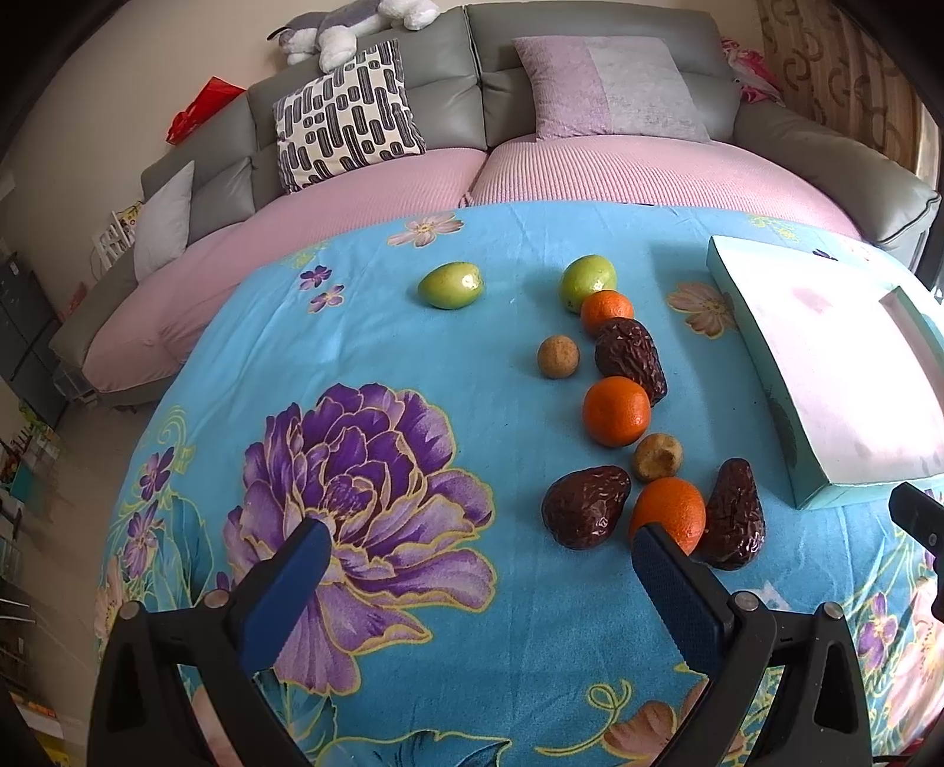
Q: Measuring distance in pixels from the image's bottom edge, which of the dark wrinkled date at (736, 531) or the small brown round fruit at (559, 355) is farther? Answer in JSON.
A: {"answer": "the small brown round fruit"}
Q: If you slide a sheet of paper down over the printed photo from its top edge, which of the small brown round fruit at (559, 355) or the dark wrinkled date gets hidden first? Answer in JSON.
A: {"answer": "the small brown round fruit"}
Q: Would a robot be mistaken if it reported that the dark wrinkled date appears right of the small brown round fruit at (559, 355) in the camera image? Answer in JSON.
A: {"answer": "no"}
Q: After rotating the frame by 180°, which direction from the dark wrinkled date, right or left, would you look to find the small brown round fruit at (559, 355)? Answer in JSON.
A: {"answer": "right"}
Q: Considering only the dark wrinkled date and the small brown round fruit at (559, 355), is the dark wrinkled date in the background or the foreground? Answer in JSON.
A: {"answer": "the foreground"}
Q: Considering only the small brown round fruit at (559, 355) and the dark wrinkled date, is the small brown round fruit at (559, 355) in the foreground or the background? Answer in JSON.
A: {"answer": "the background"}
